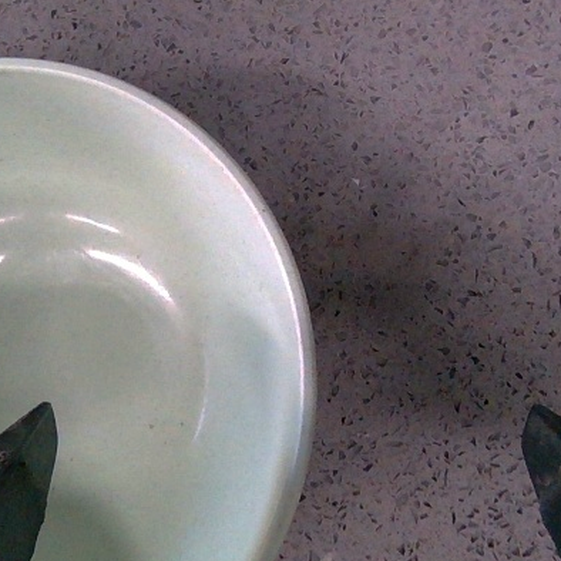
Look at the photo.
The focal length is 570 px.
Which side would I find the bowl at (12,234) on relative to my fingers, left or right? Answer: left
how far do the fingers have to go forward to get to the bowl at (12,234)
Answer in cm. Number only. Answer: 6.3
